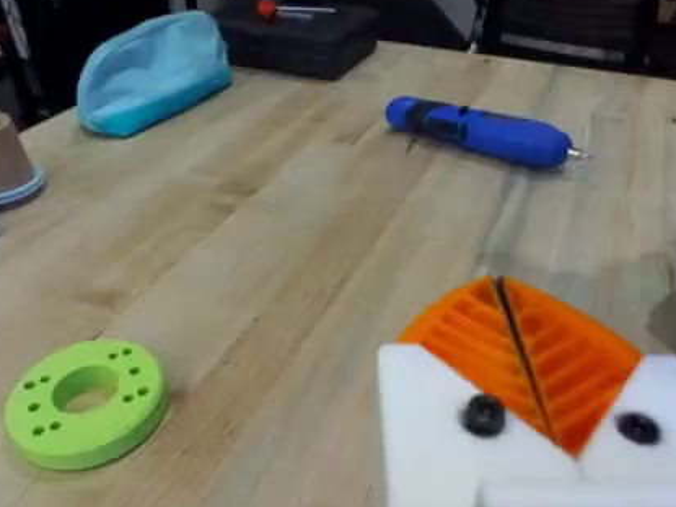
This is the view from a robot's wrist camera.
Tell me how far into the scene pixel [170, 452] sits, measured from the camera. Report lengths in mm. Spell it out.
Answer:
Three hundred thirty-seven millimetres
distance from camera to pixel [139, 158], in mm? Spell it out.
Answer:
Six hundred thirty-five millimetres
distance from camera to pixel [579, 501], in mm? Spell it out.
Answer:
Eighty-three millimetres
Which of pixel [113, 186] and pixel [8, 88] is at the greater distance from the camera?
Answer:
Pixel [8, 88]
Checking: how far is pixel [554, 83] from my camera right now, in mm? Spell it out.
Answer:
Eight hundred thirteen millimetres
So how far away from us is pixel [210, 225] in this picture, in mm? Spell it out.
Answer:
Five hundred thirty-one millimetres
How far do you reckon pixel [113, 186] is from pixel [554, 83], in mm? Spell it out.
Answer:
Five hundred eighty-seven millimetres
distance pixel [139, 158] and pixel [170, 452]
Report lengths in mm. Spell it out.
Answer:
Three hundred eighty-three millimetres
